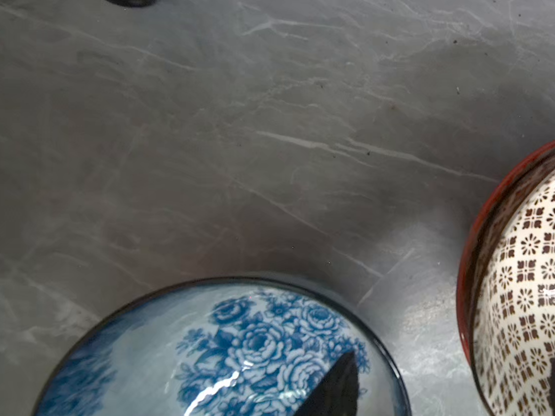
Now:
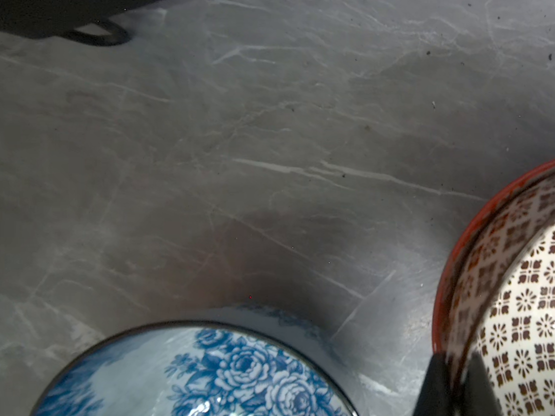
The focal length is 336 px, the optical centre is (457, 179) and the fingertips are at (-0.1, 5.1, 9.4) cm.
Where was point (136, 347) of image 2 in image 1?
[161, 312]
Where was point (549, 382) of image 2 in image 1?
out of view
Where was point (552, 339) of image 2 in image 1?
out of view
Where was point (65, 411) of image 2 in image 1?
[81, 379]
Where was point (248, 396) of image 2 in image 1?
[259, 376]
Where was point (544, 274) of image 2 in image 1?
out of view
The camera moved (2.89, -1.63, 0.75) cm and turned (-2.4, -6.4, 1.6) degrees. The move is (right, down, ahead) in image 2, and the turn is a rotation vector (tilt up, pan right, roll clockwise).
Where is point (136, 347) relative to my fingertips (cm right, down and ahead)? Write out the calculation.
Match in image 1: (161, 312)
Lens distortion: small
Without the rotation = (161, 312) rotated by (2.4, 6.4, -1.6) degrees = (229, 293)
Parallax in x = 229 - 136 = 93 px
Pixels from centre = 229 - 457 = -228 px
Depth = (focal length * move right - pixels from centre * move ahead) / parallax = (336 * 2.89 - (-228) * 0.75) / 93 = (971.04 - (-171)) / 93 = 1142.04 / 93 = 12.3 cm
Right of the camera: about -11.8 cm
Down from the camera: about 5.8 cm
Offset = (right, down, depth) - fingertips = (-11.8, 5.8, 12.3) - (-0.1, 5.1, 9.4) = (-11.7, 0.7, 2.9) cm
Between the fingers? no
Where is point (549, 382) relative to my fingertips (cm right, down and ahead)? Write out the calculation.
Match in image 1: out of view, so can't triangulate
Depth by eye: about 12.9 cm
Right of the camera: about 3.5 cm
Down from the camera: about 7.3 cm
Offset = (right, down, depth) - fingertips = (3.5, 7.3, 12.9) - (-0.1, 5.1, 9.4) = (3.6, 2.2, 3.5) cm
Between the fingers? no
